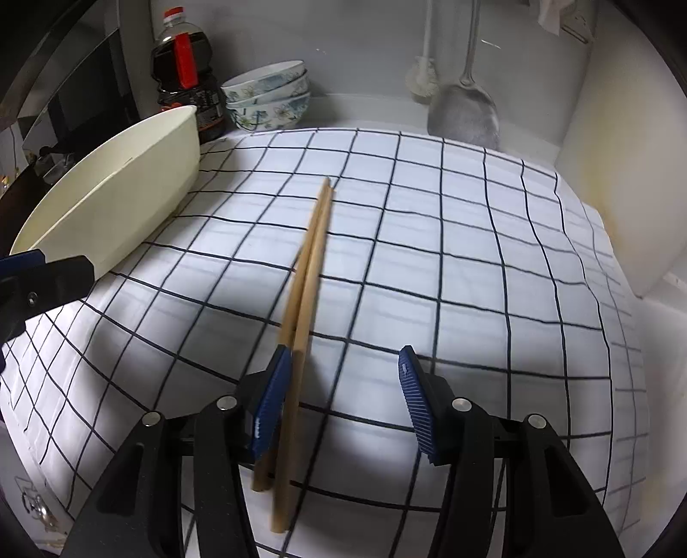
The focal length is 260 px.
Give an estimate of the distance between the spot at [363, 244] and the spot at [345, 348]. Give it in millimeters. 76 mm
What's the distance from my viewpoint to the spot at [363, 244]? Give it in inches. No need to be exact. 7 in
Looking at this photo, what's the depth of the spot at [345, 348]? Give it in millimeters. 136 mm
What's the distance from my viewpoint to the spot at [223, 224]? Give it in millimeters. 197 mm
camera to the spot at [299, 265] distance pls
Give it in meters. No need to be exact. 0.16 m
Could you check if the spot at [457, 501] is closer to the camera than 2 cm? no
